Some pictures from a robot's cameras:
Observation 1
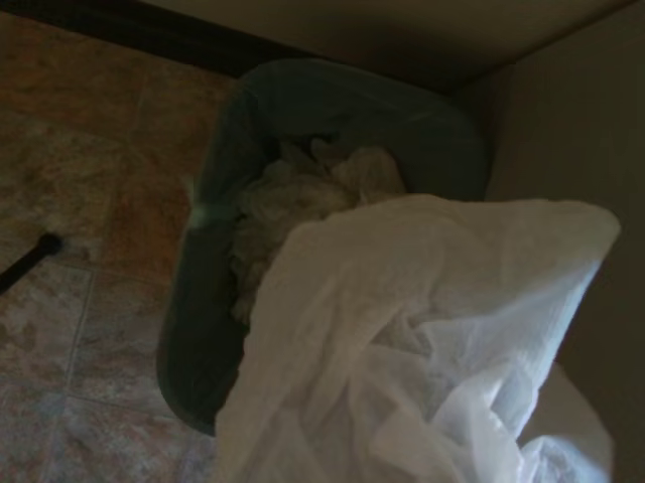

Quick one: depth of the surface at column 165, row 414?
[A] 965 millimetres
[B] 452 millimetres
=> A
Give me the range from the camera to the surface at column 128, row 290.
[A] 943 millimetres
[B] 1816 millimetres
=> A
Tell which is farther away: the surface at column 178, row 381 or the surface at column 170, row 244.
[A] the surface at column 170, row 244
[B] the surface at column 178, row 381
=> A
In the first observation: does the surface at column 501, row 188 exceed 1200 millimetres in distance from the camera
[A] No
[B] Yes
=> A
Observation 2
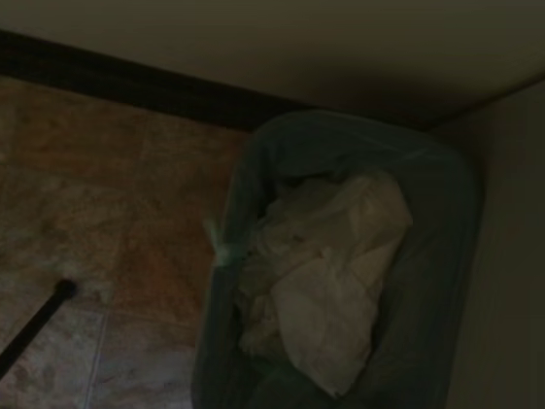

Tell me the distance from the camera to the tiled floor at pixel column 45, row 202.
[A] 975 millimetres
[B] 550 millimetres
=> A
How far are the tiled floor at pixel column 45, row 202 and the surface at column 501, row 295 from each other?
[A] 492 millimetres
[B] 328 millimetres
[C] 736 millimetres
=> C
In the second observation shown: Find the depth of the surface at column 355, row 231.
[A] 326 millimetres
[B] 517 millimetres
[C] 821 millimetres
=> C
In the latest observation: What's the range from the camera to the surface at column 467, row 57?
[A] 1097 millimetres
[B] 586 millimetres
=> B
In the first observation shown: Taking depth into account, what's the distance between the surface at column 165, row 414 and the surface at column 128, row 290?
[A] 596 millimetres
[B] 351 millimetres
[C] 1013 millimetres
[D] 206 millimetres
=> D
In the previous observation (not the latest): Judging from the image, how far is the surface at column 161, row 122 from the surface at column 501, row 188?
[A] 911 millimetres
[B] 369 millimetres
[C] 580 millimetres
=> C
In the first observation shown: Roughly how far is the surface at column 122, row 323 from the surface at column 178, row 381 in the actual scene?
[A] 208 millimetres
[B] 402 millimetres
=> B
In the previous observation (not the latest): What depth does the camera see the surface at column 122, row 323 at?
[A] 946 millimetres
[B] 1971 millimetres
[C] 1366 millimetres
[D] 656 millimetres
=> A
